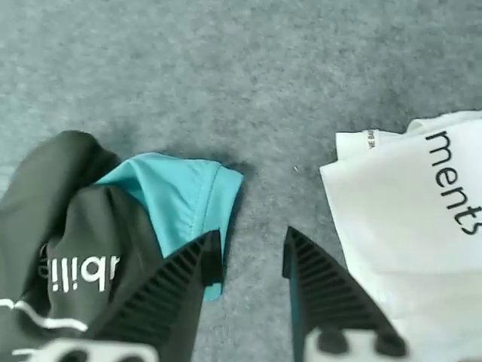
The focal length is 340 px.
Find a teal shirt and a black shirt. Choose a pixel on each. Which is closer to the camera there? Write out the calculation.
Teal shirt: at (181, 196), depth ≈ 23.0 cm
Black shirt: at (53, 227), depth ≈ 20.6 cm
Compare the depths: 20.6 < 23.0
Closer: black shirt
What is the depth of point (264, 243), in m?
0.249
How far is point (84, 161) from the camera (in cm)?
23.6
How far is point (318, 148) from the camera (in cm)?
25.1
